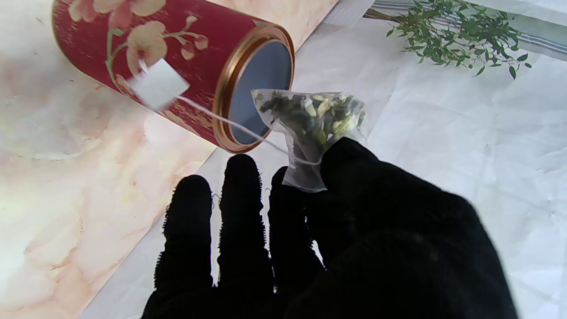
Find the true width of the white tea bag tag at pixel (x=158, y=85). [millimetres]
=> 25 mm
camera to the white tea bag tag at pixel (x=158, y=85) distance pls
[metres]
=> 0.156 m
